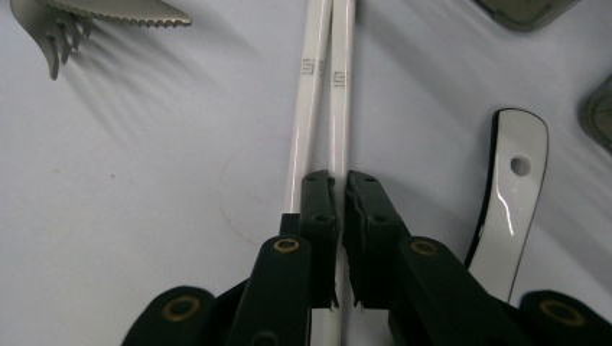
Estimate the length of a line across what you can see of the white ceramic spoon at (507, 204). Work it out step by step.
Physical size ~ 1.4 cm
Edges: (484, 200), (534, 209)
Size in the image = sqrt((534 - 484)**2 + (209 - 200)**2) = 51 px
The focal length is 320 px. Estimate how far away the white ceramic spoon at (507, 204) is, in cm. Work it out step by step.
Depth = focal length * physical size / size in the image = 320 * 1.4 / 51 = 8.8 cm
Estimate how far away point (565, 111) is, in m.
0.101
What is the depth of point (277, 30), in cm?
10.9
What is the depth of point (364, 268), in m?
0.070
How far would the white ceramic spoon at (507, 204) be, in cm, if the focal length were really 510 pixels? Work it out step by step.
Depth = focal length * physical size / size in the image = 510 * 1.4 / 51 = 14.0 cm
